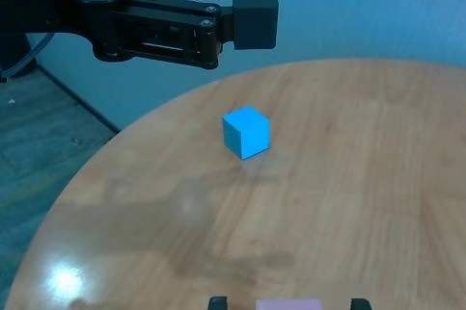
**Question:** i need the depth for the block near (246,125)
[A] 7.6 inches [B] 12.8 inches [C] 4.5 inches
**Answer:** [B] 12.8 inches

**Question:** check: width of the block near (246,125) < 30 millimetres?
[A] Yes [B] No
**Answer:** [B] No

